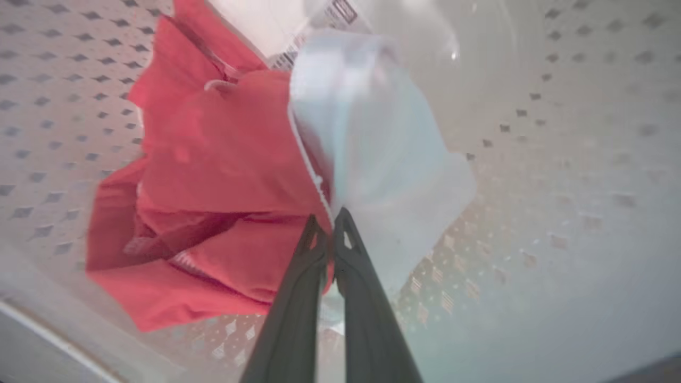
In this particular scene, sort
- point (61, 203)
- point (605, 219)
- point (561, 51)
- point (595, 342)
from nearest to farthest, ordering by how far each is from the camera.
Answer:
point (61, 203)
point (561, 51)
point (605, 219)
point (595, 342)

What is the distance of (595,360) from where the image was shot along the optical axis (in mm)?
256

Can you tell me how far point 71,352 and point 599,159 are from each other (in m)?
0.341

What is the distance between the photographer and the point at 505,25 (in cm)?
14.7

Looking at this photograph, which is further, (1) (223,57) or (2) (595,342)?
(2) (595,342)

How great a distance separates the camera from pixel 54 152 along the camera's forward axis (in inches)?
4.99

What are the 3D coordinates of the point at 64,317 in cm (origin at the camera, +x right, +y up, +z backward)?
(-13.9, -6.9, -12.3)

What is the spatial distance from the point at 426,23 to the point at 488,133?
0.084 metres

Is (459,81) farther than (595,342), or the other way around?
(595,342)

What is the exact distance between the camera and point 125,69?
5.29 inches

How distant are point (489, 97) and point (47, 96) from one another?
238 mm

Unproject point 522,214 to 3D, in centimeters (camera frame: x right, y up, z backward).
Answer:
(13.9, -2.4, -19.7)

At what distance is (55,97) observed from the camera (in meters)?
0.114

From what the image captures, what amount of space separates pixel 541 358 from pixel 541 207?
0.188 m

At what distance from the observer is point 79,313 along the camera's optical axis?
0.128 meters

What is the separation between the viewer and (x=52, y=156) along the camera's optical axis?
127 mm

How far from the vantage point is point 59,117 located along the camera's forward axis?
0.121m
